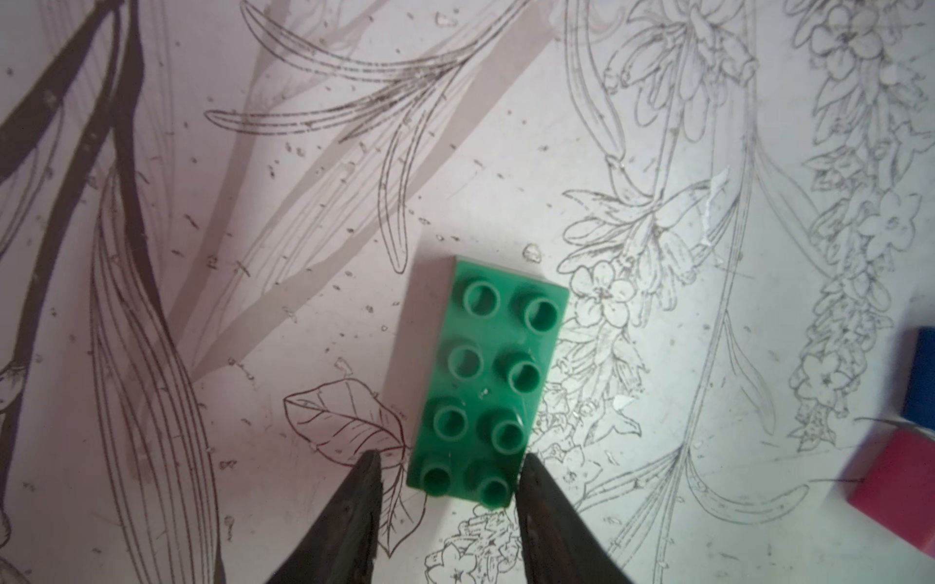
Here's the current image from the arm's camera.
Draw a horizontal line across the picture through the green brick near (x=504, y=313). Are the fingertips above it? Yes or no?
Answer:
No
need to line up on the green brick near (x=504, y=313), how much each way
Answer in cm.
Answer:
right: 1.4 / up: 4.2
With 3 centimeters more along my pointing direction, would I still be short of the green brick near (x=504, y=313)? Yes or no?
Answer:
No
